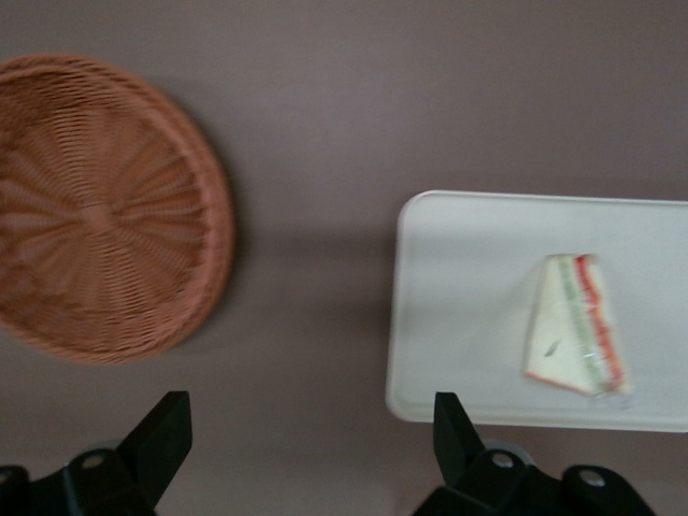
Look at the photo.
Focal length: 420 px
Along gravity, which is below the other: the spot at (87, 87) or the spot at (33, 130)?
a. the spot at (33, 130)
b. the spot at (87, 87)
a. the spot at (33, 130)
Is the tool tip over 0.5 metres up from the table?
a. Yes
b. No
b. No
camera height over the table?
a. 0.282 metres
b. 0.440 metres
b. 0.440 metres
